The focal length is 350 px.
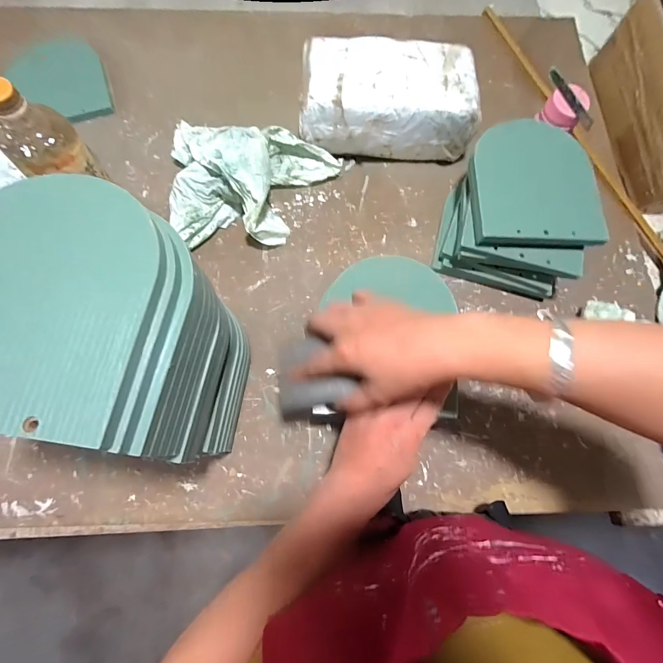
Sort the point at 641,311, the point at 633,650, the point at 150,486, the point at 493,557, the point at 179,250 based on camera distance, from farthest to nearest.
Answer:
the point at 641,311
the point at 150,486
the point at 179,250
the point at 493,557
the point at 633,650

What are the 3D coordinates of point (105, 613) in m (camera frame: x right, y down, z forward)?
(-0.766, 0.959, 1.165)

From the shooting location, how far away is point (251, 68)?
0.601 m

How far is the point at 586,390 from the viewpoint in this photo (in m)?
0.237

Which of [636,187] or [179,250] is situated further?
[636,187]

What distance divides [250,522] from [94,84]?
0.705 m

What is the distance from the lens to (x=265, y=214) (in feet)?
1.624

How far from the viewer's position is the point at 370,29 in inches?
24.65

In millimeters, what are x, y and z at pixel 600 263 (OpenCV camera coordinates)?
(393, -98, 502)

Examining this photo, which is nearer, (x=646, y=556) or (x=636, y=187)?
(x=636, y=187)

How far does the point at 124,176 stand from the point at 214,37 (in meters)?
0.307

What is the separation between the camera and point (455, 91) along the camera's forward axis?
457 millimetres

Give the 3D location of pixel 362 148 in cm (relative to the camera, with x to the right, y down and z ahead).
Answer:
(4.5, -26.8, 51.4)

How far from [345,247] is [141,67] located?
0.471 meters

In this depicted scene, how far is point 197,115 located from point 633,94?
0.691 meters

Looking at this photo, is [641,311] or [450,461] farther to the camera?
[641,311]

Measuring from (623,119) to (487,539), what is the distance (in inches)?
27.64

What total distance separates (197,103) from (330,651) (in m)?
0.712

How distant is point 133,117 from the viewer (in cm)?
56.4

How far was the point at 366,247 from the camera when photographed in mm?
499

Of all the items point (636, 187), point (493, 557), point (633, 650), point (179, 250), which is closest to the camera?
point (633, 650)

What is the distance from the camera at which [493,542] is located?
0.703 ft

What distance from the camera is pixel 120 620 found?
116.3cm
